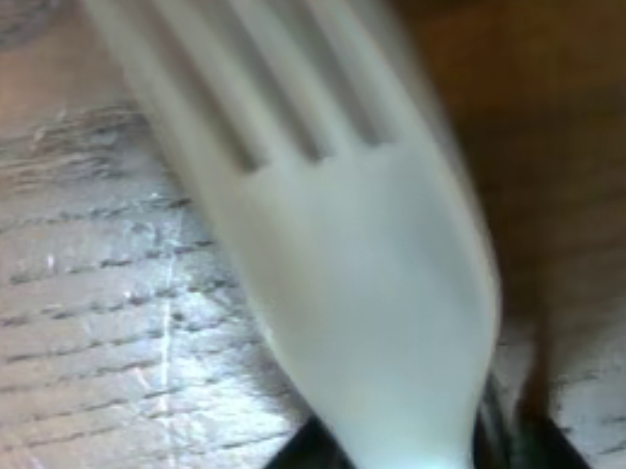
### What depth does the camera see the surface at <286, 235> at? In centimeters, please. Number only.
7.7

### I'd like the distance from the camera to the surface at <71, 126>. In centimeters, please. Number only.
8.1

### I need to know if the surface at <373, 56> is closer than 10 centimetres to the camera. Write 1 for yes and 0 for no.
1

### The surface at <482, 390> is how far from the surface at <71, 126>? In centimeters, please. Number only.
5.1

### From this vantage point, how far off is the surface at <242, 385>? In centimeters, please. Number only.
9.5

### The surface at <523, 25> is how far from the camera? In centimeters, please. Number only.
6.9

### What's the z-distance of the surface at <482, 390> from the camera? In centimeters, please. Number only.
8.6

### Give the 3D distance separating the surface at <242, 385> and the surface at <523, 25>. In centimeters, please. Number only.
5.3

